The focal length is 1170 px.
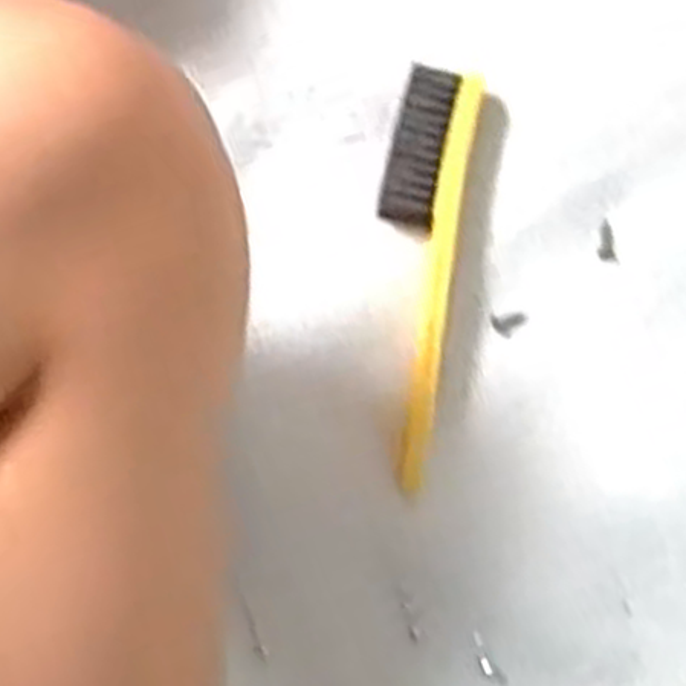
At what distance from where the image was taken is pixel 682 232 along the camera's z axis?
1.628ft

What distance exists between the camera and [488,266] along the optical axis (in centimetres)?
47.7

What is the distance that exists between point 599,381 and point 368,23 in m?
0.176

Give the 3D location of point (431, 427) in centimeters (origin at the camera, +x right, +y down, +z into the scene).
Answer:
(3.2, 3.1, 45.3)

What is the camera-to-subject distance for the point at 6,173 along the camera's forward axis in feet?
0.930

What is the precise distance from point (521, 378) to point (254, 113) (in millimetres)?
151

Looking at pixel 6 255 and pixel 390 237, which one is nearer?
pixel 6 255

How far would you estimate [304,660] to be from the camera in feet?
1.417

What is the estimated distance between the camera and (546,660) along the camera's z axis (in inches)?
17.48

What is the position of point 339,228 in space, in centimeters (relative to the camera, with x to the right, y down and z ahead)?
(-0.2, -4.7, 47.3)

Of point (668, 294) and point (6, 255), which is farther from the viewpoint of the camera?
point (668, 294)

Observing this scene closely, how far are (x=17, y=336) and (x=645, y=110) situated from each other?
1.022 feet

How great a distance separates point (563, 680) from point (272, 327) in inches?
6.57

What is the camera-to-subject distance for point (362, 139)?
486mm

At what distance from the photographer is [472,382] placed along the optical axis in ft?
1.522

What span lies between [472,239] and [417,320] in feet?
0.136

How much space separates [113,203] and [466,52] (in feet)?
0.821

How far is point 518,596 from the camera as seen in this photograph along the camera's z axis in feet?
1.467

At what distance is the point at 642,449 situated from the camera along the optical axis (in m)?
0.471

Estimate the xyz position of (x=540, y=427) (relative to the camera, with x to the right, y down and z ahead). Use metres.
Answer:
(0.074, 0.032, 0.466)
